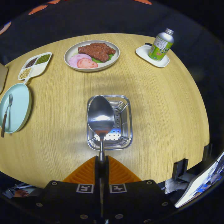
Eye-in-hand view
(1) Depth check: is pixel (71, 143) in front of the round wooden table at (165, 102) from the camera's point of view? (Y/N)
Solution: Y
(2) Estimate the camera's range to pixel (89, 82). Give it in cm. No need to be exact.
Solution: 30cm
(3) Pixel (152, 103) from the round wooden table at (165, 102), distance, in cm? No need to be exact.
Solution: 5cm
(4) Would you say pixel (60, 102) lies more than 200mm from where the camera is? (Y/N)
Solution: Y
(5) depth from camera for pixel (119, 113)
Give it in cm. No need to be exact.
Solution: 28cm
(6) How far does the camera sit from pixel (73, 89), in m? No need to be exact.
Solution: 0.30m
